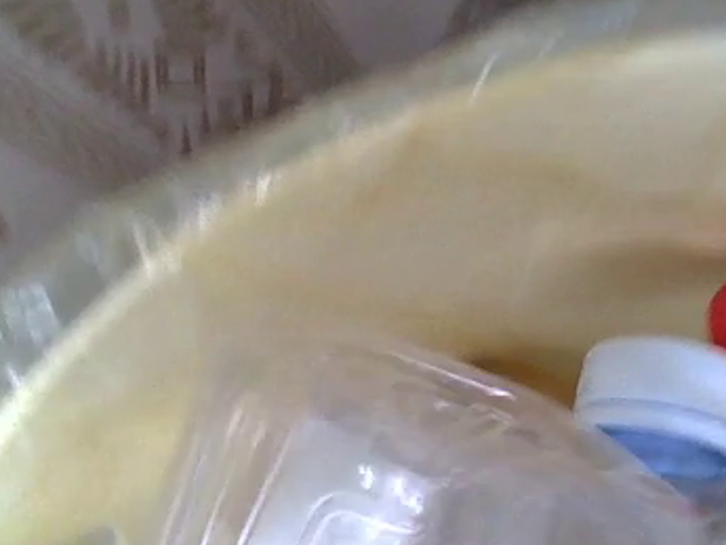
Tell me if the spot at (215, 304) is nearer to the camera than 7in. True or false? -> true
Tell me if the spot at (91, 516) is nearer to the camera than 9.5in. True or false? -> true
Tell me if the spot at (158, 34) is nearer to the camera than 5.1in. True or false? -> false
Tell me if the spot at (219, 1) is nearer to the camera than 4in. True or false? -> false
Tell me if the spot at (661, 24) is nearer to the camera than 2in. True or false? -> false
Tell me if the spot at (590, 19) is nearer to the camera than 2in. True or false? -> false
